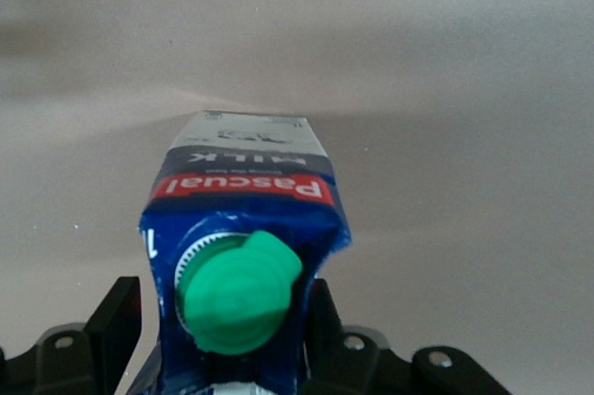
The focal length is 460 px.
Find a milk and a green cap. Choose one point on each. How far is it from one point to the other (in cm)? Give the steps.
Milk: pixel (240, 263), depth ≈ 10.8 cm
Green cap: pixel (235, 290), depth ≈ 10.9 cm
Difference across the image ≈ 0.7 cm
Depth difference = 10.9 − 10.8 = 0.1 cm
Total distance = √(difference across the image² + depth difference²) = √(0.7² + 0.1²) = 0.7 cm
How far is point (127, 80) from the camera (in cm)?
29.8
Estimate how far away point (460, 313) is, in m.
0.340
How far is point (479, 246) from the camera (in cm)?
32.9
